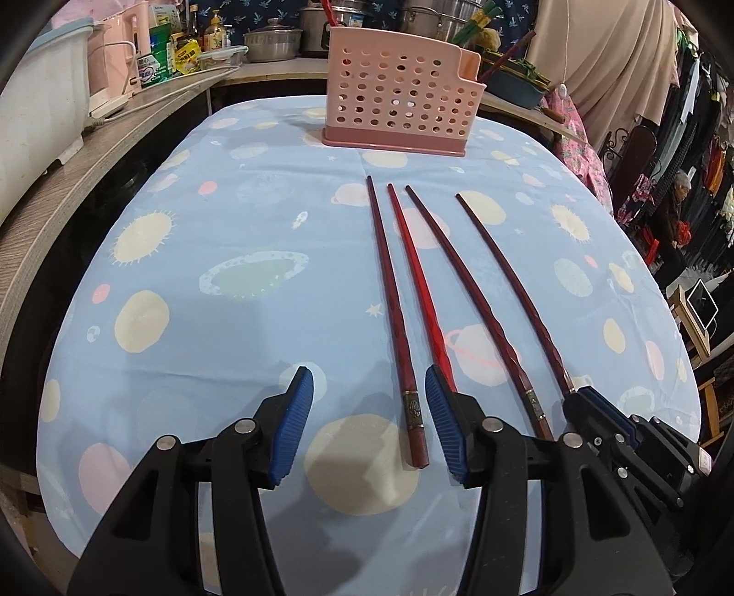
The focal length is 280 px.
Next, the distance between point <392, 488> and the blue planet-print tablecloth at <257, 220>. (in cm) approximately 20.0 centimeters
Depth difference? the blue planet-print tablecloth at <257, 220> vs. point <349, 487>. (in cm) approximately 9.3 centimeters
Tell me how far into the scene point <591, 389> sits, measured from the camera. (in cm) approximately 12.6 centimeters
